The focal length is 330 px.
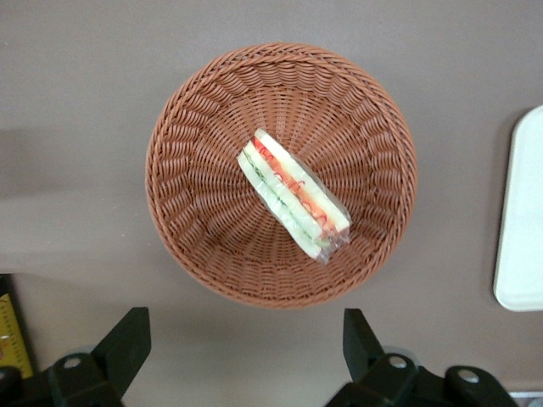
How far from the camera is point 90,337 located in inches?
19.02

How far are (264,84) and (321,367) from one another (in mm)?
402

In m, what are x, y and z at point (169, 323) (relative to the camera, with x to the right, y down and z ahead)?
(-0.151, 0.167, 0.472)

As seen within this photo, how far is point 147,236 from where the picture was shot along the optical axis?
434 millimetres

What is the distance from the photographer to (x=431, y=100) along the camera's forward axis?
376 mm

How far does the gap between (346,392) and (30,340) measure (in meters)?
0.573

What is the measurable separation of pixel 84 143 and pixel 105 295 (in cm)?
21.1

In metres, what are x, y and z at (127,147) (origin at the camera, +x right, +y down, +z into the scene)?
(-0.179, -0.075, 0.402)

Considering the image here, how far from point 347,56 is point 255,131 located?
0.433 feet

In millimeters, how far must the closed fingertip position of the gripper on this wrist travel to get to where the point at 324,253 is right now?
141

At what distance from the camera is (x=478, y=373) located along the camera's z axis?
0.095 meters

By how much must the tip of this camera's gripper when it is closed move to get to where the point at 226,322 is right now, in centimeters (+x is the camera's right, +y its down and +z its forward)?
(-5.5, 11.2, 30.6)

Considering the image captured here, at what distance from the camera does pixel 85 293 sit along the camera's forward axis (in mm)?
462

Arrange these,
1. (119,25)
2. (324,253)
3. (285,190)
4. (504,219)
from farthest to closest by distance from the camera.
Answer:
1. (504,219)
2. (119,25)
3. (285,190)
4. (324,253)

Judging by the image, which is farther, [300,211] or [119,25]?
[119,25]

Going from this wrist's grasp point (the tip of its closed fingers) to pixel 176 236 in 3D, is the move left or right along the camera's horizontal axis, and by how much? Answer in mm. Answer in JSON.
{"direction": "left", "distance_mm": 101}

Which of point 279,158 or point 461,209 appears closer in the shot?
point 279,158

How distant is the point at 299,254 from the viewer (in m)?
0.424

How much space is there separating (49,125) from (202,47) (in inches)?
8.27

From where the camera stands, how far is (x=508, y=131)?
383mm

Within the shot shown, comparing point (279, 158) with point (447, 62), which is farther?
point (447, 62)

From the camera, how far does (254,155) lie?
1.168 ft

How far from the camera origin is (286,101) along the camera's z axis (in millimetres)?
367

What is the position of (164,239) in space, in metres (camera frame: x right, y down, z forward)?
(-0.126, 0.036, 0.378)

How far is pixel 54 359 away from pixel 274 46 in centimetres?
54.0

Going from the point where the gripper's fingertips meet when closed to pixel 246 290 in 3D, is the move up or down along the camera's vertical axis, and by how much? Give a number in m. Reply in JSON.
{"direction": "down", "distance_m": 0.048}

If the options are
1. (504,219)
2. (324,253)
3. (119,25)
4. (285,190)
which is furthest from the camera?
(504,219)
